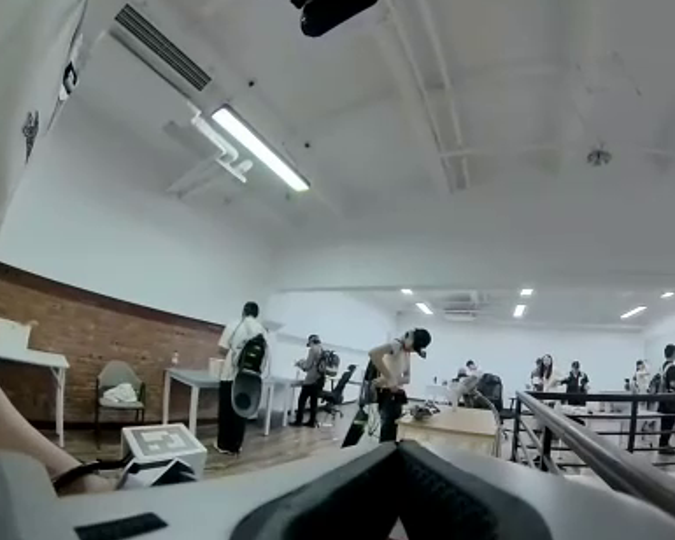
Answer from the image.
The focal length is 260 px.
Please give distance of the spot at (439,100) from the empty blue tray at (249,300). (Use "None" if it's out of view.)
None

Where in the image can you see a lit ceiling tube? (Use "None" if it's out of view.)
(262,149)

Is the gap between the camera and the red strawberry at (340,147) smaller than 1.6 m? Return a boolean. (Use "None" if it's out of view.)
None

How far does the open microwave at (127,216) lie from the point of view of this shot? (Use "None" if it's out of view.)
None

